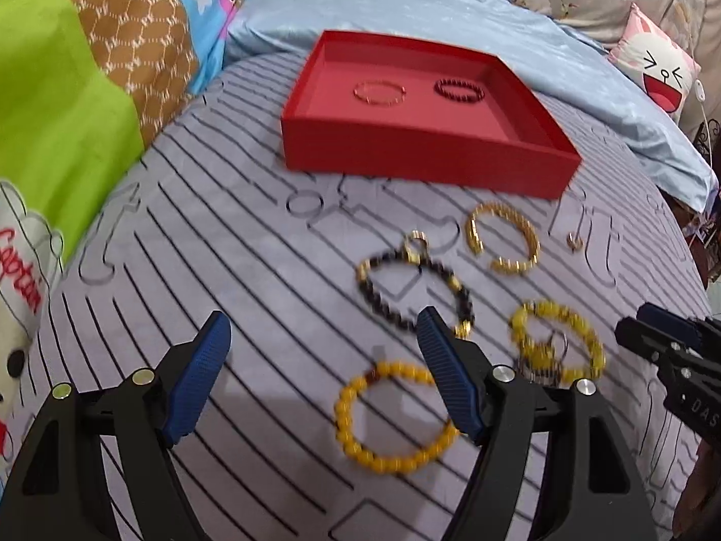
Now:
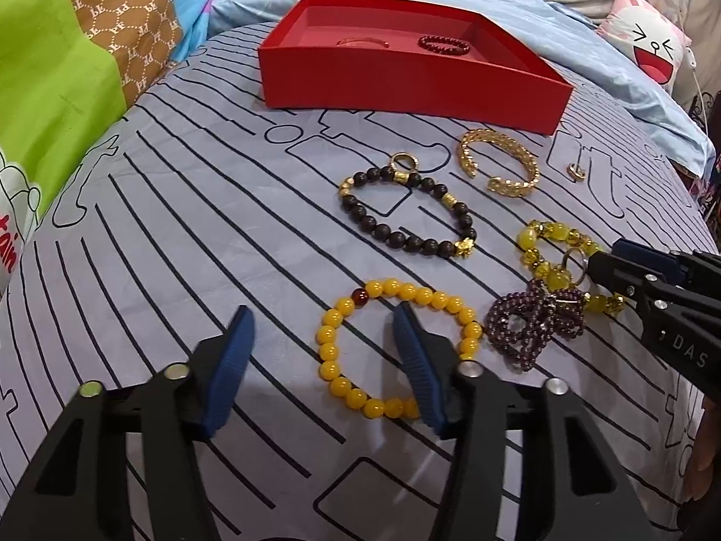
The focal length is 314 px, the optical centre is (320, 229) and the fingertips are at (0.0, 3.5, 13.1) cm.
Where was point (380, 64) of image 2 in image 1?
[397, 140]
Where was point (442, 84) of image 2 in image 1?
[455, 158]
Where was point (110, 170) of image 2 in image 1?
[134, 227]
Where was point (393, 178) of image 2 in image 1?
[406, 260]
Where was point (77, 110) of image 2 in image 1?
[96, 156]
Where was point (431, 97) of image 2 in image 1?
[444, 168]
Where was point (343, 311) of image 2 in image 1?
[357, 387]
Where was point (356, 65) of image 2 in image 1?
[375, 140]
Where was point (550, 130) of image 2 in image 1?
[555, 196]
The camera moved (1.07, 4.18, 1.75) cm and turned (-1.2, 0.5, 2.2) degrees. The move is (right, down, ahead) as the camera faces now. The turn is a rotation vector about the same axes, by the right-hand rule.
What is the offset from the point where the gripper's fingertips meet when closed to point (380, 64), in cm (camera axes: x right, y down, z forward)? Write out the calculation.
Same point in image 1: (397, 140)
Lens distortion: too large to triangulate
Estimated depth ≈ 18.6 cm
Right of the camera ≈ 4.0 cm
Down from the camera ≈ -10.9 cm
From the fingertips = (right, down, depth) - fingertips = (4.0, -10.9, 18.6) - (0.0, 3.5, 13.1) = (4.0, -14.4, 5.5) cm
Is that point where the fingertips would close? no
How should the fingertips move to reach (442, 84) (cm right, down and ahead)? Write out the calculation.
Same point in image 1: (455, 158)
Lens distortion: too large to triangulate
Estimated depth ≈ 19.1 cm
Right of the camera ≈ 8.5 cm
Down from the camera ≈ -10.1 cm
From the fingertips = (right, down, depth) - fingertips = (8.5, -10.1, 19.1) - (0.0, 3.5, 13.1) = (8.5, -13.6, 6.0) cm
Is that point where the fingertips would close? no
